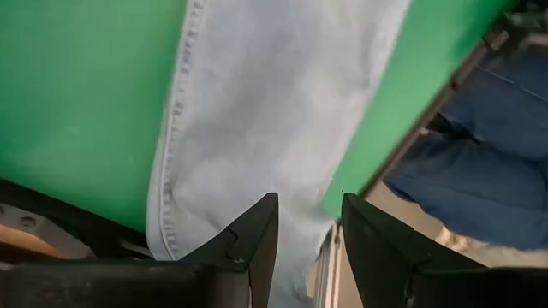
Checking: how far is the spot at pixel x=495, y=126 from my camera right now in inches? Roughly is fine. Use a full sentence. The spot at pixel x=495, y=126 has a depth from the camera of 21 inches.
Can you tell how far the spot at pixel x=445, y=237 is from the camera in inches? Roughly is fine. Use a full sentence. From the lens, the spot at pixel x=445, y=237 is about 66 inches away.
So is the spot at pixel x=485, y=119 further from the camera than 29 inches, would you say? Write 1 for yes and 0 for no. 0
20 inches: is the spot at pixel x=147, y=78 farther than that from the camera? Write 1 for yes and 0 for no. 0
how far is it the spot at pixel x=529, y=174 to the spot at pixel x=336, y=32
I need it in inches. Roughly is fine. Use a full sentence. The spot at pixel x=529, y=174 and the spot at pixel x=336, y=32 sit about 22 inches from each other.
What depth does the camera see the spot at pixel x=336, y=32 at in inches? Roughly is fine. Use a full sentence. Measured from the camera, the spot at pixel x=336, y=32 is 10 inches away.
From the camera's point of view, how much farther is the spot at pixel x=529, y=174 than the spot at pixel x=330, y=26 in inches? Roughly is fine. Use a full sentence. With the spot at pixel x=330, y=26 set to zero depth, the spot at pixel x=529, y=174 sits at 12 inches.
